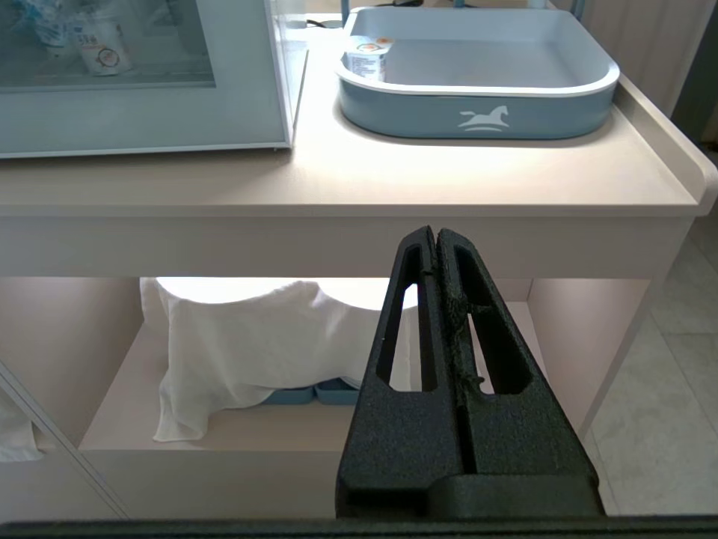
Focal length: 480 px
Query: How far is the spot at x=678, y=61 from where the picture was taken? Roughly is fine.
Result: 100 cm
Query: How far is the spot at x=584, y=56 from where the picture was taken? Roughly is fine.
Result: 65 cm
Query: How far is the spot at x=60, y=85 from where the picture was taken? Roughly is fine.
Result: 49 cm
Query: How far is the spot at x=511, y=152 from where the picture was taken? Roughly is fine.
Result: 53 cm
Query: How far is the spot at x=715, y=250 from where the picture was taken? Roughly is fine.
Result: 169 cm
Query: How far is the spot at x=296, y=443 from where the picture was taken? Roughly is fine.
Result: 82 cm
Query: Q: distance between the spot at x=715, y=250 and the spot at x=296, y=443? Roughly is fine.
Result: 168 cm
